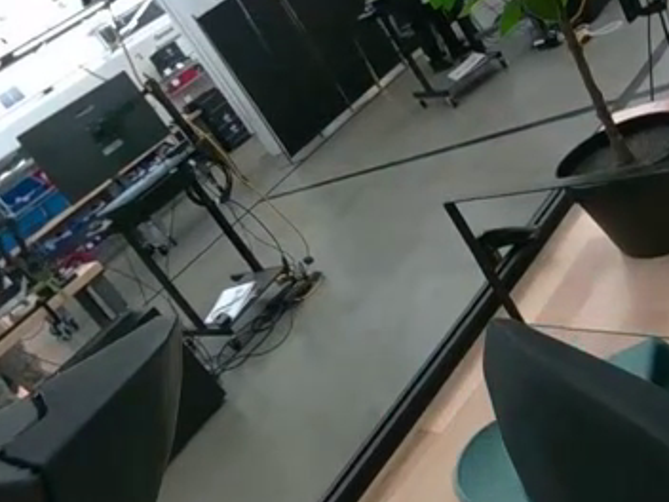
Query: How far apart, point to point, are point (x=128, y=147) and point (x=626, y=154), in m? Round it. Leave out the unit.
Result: 2.9
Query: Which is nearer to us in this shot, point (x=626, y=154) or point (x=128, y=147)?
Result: point (x=626, y=154)
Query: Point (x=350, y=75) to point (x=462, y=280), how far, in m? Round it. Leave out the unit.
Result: 3.4
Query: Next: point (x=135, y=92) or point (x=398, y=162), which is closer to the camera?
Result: point (x=135, y=92)
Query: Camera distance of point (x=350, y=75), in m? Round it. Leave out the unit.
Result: 5.5
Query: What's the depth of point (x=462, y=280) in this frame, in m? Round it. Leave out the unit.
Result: 2.6
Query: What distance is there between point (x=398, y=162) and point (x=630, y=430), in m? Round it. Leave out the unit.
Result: 4.3
